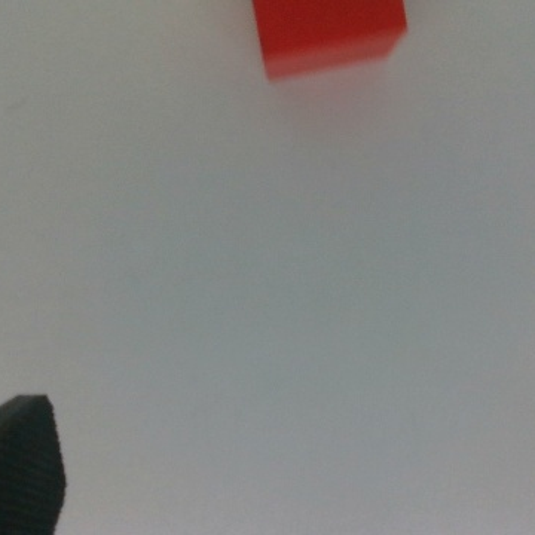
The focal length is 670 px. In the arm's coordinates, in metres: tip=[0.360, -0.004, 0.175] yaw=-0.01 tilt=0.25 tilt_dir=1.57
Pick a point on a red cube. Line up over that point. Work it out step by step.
Red cube: pixel (327, 34)
Spot straight below the gripper: (307, 282)
Gap right in the image ≈ 0.010 m
Gap up in the image ≈ 0.091 m
Image right, in the arm's axes = (cos(yaw), sin(yaw)) = (cos(-0.01), sin(-0.01)) = (1.000, -0.010)
Image up, in the arm's axes = (-sin(yaw), cos(yaw)) = (0.010, 1.000)
Move = gap right · image right + gap up · image up = 0.010 · (1.000, -0.010) + 0.091 · (0.010, 1.000) = (0.011, 0.091) m
Goal = tip + move = (0.360, -0.004) + (0.011, 0.091) = (0.371, 0.087) m
Length of the move = √(0.011² + 0.091²) = 0.092 m
Lined up before the move (within 0.02 m)? 0.092 ≥ 0.02, so no
